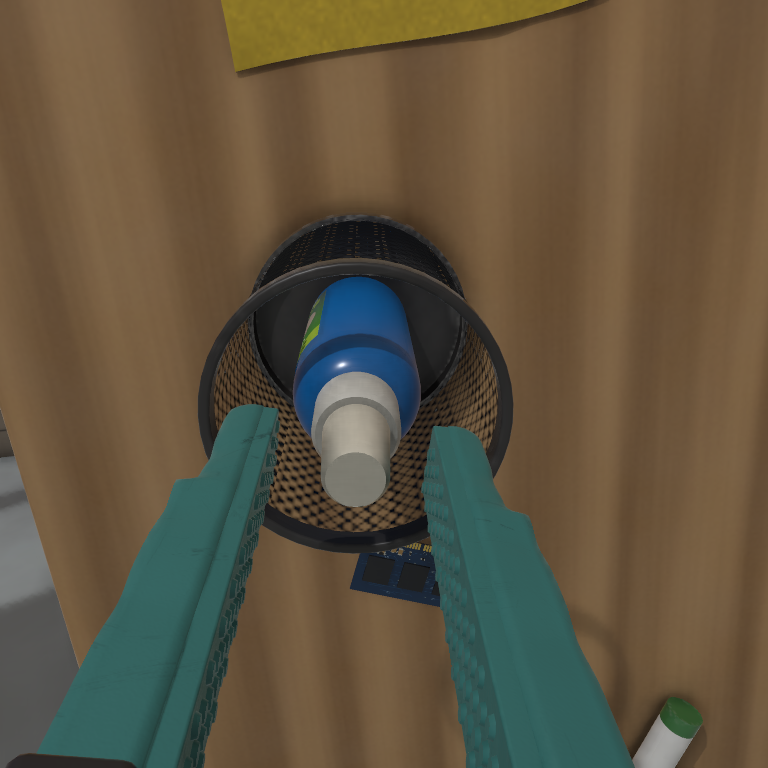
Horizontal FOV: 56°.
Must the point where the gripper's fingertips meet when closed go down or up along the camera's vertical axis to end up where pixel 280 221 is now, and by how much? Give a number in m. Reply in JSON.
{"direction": "up", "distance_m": 0.075}

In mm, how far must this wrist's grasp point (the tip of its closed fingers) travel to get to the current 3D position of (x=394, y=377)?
31

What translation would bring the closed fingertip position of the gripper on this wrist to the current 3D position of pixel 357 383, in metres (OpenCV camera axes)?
(0.001, -0.015, 0.013)

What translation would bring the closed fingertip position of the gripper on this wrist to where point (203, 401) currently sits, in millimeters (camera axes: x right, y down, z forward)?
(-39, -11, 16)

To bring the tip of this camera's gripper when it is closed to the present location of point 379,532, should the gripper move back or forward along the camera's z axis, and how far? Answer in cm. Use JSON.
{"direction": "forward", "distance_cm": 3.8}

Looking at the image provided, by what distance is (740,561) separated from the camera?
323 millimetres

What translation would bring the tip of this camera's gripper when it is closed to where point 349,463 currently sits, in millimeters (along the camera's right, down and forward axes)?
(0, 2, -13)

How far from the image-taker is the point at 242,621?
32.6cm

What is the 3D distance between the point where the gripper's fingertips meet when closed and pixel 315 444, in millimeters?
15

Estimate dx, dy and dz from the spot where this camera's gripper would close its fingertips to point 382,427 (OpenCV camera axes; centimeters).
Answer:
(0.7, -0.5, 0.2)

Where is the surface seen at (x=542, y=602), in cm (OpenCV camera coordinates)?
(2.3, 3.2, 10.6)

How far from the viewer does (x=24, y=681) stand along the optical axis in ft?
2.40

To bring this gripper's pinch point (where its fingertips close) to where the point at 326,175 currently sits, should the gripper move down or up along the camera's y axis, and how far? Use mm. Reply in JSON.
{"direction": "up", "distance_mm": 90}

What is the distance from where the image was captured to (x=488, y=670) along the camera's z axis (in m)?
0.09

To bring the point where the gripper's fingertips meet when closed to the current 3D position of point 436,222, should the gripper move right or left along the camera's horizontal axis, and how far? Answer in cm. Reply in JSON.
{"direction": "right", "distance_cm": 2.7}

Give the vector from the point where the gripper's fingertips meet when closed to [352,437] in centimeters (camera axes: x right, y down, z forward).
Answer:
(0.0, -0.3, -0.9)

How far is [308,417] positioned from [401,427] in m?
0.03

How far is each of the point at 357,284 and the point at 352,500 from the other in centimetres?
11.3

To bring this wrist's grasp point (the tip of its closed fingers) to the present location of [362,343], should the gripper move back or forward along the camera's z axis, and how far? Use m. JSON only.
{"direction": "forward", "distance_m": 0.026}

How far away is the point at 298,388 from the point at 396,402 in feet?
0.09
